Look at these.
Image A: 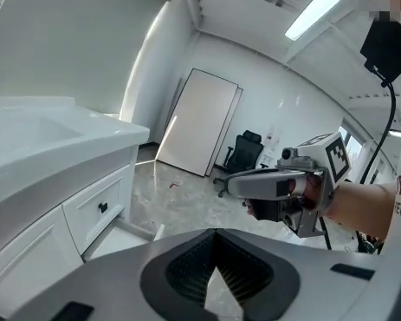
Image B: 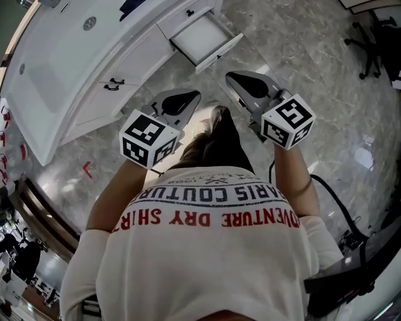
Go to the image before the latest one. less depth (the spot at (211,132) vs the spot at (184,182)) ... the spot at (184,182)
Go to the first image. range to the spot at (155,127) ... 9 ft
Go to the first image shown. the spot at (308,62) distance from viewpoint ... 6 ft
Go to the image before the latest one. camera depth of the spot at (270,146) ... 8 ft
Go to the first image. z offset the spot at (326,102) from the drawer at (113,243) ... 6 ft
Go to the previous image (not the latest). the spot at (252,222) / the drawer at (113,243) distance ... 5 ft
